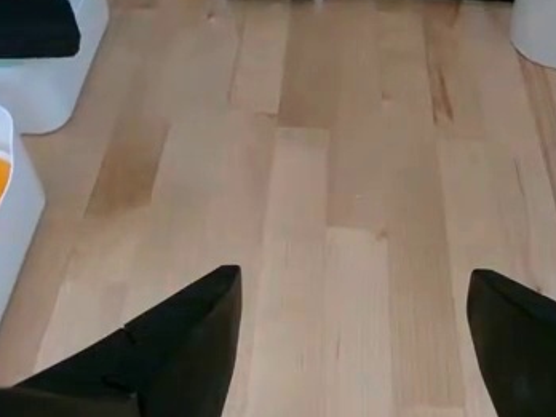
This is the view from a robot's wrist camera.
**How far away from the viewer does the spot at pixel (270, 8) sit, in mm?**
I'd say 551 mm.

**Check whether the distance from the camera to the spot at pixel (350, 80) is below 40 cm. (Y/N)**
N.

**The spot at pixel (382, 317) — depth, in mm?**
Depth: 361 mm.

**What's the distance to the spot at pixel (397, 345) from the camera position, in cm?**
The camera is 35.0 cm from the spot at pixel (397, 345).

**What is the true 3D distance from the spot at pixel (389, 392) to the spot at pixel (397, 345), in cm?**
That's roughly 3.2 cm.

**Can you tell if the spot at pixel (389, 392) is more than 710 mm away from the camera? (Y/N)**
N.

